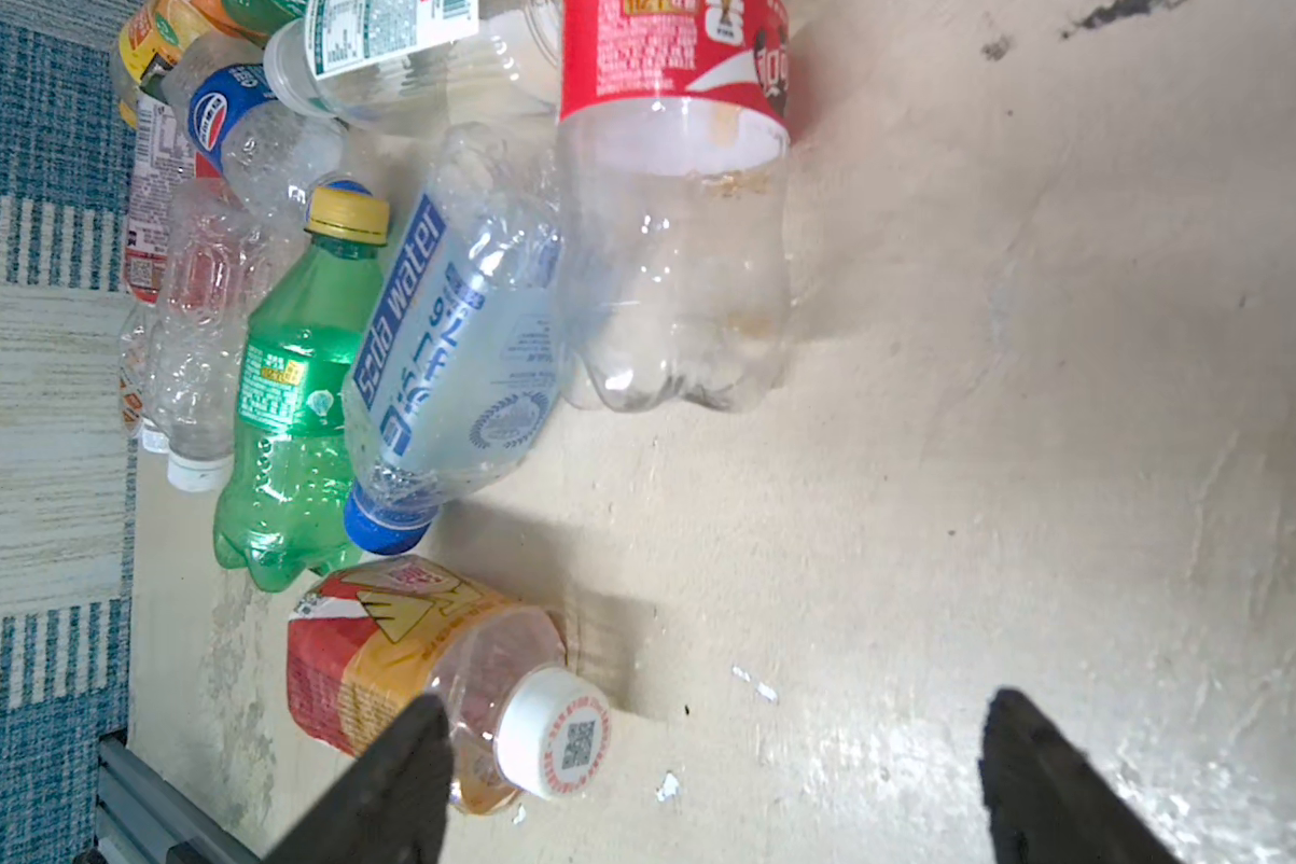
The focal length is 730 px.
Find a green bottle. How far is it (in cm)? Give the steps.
Location: (291, 471)
Edges: (283, 589), (316, 189)
Size in the image = √((316 - 283)² + (589 - 189)²) = 401 px
Real size ≈ 15.8 cm
Depth = focal length · real size / size in the image = 730 · 15.8 / 401 = 28.8 cm
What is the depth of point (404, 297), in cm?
22.9
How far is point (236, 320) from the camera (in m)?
0.37
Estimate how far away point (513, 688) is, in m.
0.21
